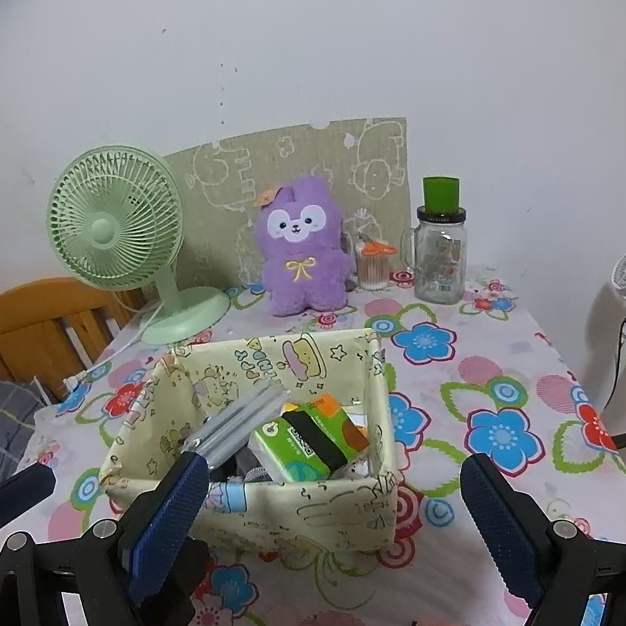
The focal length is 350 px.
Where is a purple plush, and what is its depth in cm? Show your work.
Location: (306, 267)
Edge pixels: (262, 252), (340, 240)
Size in pixels = √((340 − 262)² + (252 − 240)²) = 79 px
Physical size ≈ 12.0 cm
Depth = focal length × physical size ÷ size in pixels = 350 × 12.0 ÷ 79 = 53.2 cm
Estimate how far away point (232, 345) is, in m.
0.30
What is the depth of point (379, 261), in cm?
53.5
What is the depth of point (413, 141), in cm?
47.8
